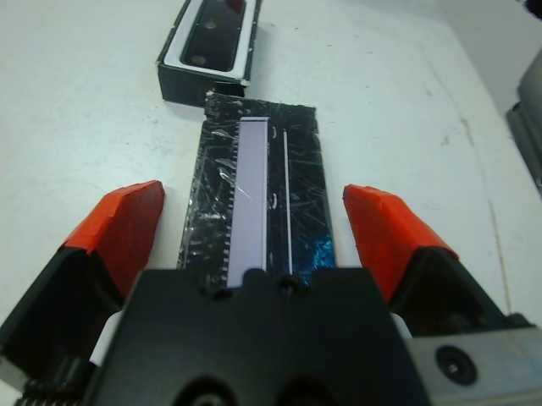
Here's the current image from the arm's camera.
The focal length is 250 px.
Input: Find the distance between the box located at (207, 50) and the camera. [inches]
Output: ~5.7in
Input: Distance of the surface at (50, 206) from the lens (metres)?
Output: ~0.111m
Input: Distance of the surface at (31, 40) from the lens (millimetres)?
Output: ~160mm
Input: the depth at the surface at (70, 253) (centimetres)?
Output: ~6.9cm
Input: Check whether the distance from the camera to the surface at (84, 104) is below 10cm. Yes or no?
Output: no
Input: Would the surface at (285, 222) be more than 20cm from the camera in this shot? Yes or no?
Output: no
